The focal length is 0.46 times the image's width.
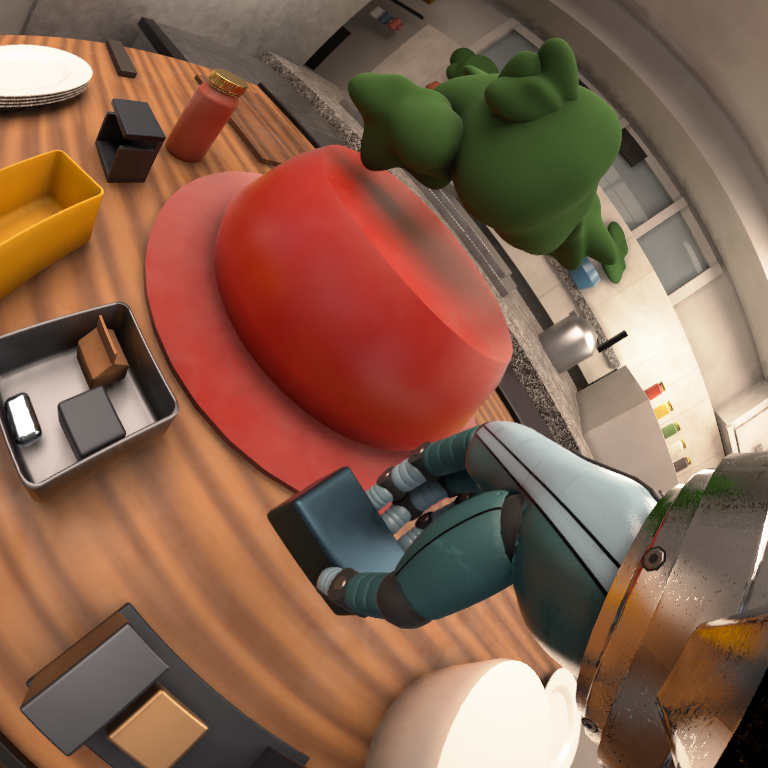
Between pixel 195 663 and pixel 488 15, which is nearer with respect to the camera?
pixel 195 663

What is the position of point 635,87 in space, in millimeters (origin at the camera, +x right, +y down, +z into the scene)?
(1475, -1739, 1126)

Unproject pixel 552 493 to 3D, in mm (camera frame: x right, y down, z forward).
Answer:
(36, 23, 65)

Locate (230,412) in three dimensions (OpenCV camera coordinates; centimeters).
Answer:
(-12.8, 2.4, 27.2)

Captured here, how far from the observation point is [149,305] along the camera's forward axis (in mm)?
256

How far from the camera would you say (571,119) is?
215mm

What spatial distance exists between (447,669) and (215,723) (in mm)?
227

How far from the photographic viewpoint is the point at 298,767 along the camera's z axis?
114mm

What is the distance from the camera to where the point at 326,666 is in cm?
21.9

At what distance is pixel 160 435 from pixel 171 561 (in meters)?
0.09

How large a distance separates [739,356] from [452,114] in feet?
9.43

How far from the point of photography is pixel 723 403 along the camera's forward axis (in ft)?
5.77

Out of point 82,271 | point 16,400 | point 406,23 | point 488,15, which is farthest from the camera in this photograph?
point 406,23

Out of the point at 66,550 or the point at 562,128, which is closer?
the point at 66,550

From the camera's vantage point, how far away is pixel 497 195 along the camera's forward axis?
0.26 meters

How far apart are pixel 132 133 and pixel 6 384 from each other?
11.22 inches

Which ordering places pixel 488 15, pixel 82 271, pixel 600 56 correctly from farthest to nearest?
pixel 488 15 → pixel 600 56 → pixel 82 271

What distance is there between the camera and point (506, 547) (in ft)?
0.23

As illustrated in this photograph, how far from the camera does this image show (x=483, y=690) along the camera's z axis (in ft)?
0.70

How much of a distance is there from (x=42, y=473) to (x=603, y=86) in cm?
300.8

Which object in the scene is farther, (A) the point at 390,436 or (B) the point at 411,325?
(A) the point at 390,436

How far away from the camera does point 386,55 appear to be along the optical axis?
6.460 ft

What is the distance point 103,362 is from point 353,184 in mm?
287
